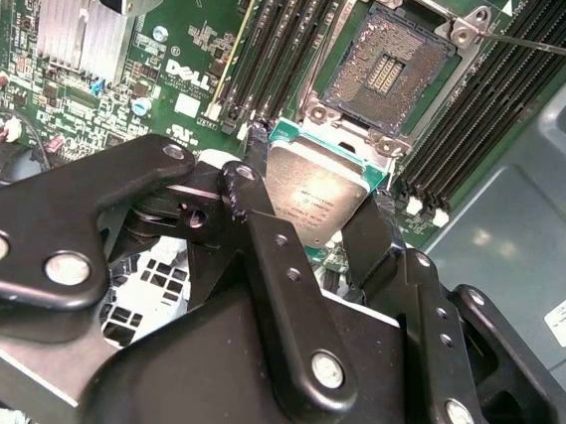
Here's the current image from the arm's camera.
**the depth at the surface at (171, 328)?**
6.4 cm

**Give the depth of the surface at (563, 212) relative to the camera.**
18.4 cm

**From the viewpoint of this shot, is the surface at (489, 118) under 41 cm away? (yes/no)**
yes

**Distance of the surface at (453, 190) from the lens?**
25.0 cm

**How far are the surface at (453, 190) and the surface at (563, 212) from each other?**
7.2 cm

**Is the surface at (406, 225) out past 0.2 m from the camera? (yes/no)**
yes

